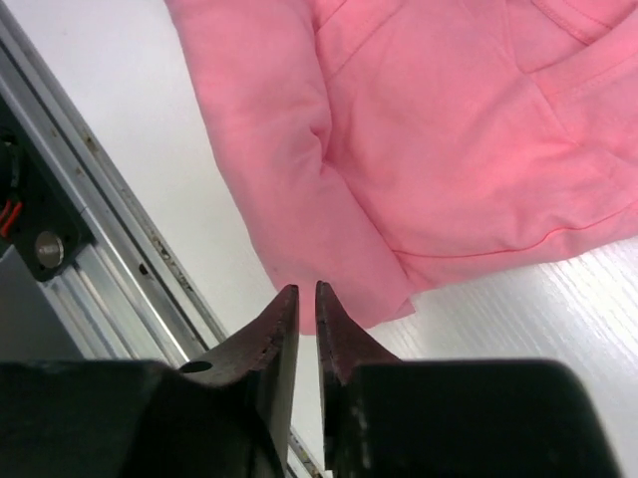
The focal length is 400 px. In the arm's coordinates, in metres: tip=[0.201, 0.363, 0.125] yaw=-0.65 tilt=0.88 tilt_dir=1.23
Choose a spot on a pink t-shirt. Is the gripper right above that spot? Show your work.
Pink t-shirt: pixel (409, 146)
Where the gripper would land: (307, 292)
Error right in the picture ~ 0.027 m
Error up in the picture ~ 0.067 m
Picture right, in the arm's axes = (cos(yaw), sin(yaw)) = (cos(-0.65), sin(-0.65)) = (0.796, -0.605)
Picture up, in the arm's axes = (-sin(yaw), cos(yaw)) = (0.605, 0.796)
Move = error right * picture right + error up * picture up = 0.027 * (0.796, -0.605) + 0.067 * (0.605, 0.796) = (0.062, 0.037) m
New position = tip + move = (0.201, 0.363) + (0.062, 0.037) = (0.263, 0.400) m
Length of the move = sqrt(0.062**2 + 0.037**2) = 0.072 m
Lined up (within 0.02 m)? 0.072 >= 0.02, so no
